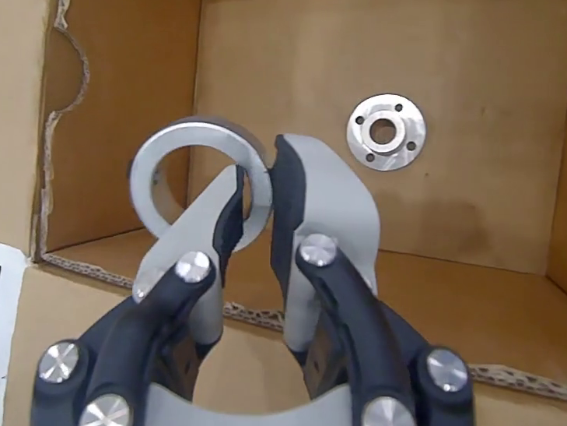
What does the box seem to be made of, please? The box seems to be made of brown cardboard.
0.034 m wide hole, the flat metal flange disc near (384,133) pass or not no
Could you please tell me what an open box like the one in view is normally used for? It is normally used for storing or shipping items.
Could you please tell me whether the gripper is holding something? Yes, the gripper has a ring between its fingers.
